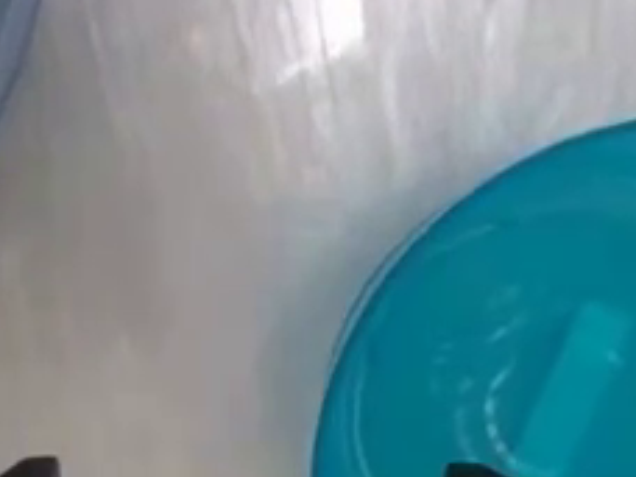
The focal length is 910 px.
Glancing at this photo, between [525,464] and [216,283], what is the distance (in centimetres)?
7.4

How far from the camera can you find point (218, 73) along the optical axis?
181 millimetres

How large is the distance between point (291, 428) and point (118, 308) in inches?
1.75

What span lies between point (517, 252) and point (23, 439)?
108mm

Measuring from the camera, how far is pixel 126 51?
17.8 centimetres

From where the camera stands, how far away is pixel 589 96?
19.3cm

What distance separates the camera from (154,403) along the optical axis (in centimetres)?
18.4

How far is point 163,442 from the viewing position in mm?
185

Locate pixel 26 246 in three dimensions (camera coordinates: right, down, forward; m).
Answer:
(-0.059, 0.001, 0.178)

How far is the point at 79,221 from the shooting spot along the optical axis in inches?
7.05

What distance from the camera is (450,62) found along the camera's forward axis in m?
0.188

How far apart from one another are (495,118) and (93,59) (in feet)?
0.264

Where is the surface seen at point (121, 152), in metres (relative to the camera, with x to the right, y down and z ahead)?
(-0.040, -0.017, 0.179)

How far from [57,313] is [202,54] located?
0.195 ft

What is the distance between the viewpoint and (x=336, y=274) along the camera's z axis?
0.618 feet

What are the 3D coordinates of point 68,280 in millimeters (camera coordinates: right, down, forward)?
(-51, 8, 180)

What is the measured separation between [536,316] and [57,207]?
0.099m

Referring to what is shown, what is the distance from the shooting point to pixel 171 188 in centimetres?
18.2
